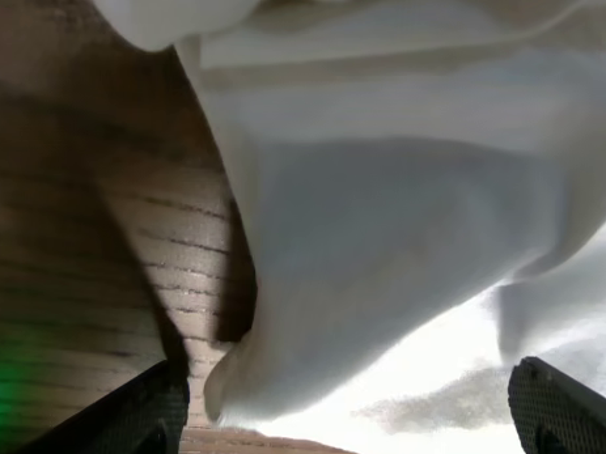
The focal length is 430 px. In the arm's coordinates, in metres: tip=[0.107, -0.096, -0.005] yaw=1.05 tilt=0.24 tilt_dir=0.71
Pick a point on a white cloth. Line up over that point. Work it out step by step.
White cloth: at (494, 149)
Spot straight below the gripper: (346, 381)
Gap right in the image ≈ 0.028 m
Gap up in the image ≈ 0.051 m
Image right, in the arm's axes = (cos(yaw), sin(yaw)) = (cos(1.05), sin(1.05)) = (0.498, 0.867)
Image up, in the arm's axes = (-sin(yaw), cos(yaw)) = (-0.867, 0.498)
Move = gap right × image right + gap up × image up = 0.028 × (0.498, 0.867) + 0.051 × (-0.867, 0.498) = (-0.030, 0.050) m
Target = tip + move = (0.107, -0.096) + (-0.030, 0.050) = (0.077, -0.046) m
Distance to move = √((-0.030)² + 0.050²) = 0.058 m
Lined up before the move (within 0.02 m)? 0.058 ≥ 0.02, so no
